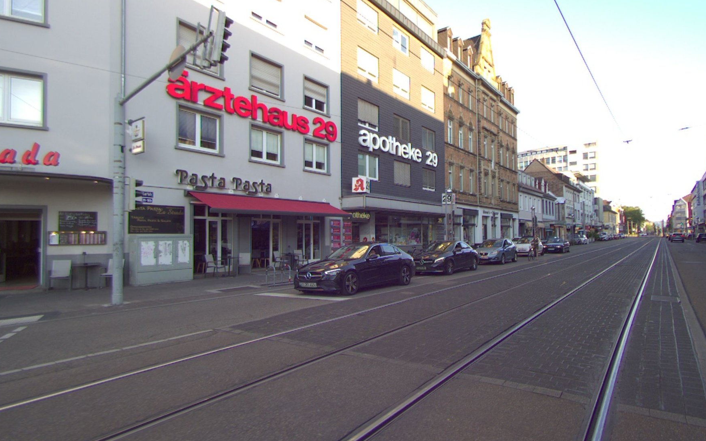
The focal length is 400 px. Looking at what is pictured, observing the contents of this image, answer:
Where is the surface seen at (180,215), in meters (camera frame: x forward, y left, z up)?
(15.04, 6.41, 0.18)

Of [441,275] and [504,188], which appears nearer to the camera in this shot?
[441,275]

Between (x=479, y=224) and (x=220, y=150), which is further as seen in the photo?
(x=479, y=224)

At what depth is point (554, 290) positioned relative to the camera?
989 cm

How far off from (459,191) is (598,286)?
2600 cm

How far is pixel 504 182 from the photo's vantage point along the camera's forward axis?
45780 mm

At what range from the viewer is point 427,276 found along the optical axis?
1431 centimetres

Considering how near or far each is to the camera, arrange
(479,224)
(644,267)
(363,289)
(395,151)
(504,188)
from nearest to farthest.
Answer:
(363,289) → (644,267) → (395,151) → (479,224) → (504,188)

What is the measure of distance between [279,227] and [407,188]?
1186 centimetres

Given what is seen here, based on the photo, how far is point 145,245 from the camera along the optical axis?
44.5 feet

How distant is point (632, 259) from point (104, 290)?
22.8m

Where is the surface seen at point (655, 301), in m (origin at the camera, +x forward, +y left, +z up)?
(8.04, -6.28, -1.61)

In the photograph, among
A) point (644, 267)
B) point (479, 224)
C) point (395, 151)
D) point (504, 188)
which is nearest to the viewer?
point (644, 267)

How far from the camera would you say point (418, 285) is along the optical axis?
36.1 feet

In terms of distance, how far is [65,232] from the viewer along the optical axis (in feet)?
41.4

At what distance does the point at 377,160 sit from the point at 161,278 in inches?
601

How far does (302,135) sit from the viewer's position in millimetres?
20357

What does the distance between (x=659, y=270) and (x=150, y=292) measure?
1706cm

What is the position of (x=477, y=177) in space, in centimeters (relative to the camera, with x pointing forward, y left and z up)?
(3875, -1236, 414)

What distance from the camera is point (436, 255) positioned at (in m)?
16.2

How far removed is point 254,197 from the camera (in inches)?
675

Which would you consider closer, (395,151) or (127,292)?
(127,292)

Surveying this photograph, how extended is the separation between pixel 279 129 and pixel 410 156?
12090 mm
